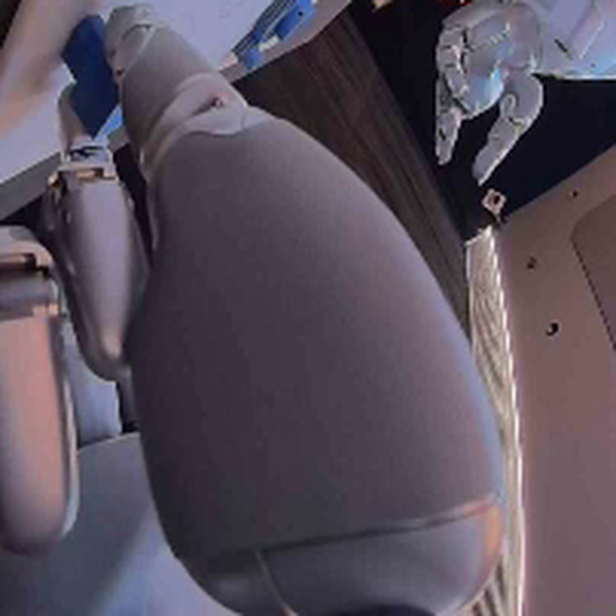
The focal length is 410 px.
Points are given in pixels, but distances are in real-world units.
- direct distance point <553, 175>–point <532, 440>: 5 feet
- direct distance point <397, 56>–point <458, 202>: 3 feet
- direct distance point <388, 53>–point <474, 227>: 4 feet
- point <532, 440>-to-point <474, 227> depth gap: 4 feet
